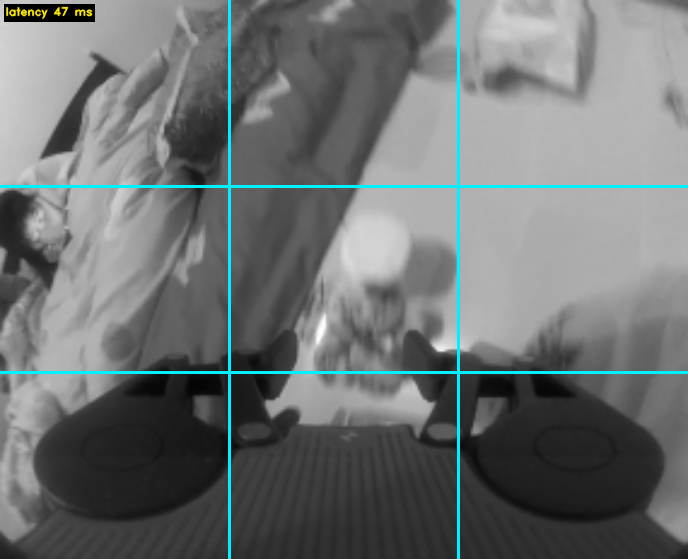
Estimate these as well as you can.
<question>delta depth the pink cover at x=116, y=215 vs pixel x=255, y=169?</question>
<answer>58 millimetres</answer>
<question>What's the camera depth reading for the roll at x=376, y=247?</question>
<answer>212 millimetres</answer>
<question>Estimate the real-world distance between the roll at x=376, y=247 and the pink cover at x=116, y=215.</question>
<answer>378 millimetres</answer>
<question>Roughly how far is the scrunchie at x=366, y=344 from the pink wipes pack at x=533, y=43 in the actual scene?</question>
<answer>302 millimetres</answer>
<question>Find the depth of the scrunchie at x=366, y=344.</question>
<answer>227 millimetres</answer>
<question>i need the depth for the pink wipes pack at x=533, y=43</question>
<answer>202 millimetres</answer>
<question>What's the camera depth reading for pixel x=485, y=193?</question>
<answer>245 millimetres</answer>
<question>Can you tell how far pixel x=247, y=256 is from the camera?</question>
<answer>291 millimetres</answer>
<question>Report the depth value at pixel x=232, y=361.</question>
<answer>84 millimetres</answer>
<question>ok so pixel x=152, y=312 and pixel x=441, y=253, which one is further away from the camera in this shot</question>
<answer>pixel x=152, y=312</answer>
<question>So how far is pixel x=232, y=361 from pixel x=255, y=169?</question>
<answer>256 millimetres</answer>
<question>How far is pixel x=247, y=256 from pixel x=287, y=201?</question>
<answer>65 millimetres</answer>
